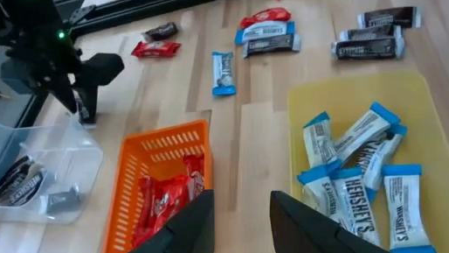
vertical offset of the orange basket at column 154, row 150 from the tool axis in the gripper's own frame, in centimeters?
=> 6.5 centimeters down
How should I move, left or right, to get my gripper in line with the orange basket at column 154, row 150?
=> Left
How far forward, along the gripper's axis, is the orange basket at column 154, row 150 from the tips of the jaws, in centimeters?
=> Approximately 24.8 centimeters
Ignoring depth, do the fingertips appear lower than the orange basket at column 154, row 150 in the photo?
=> Yes
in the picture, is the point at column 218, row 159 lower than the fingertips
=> No
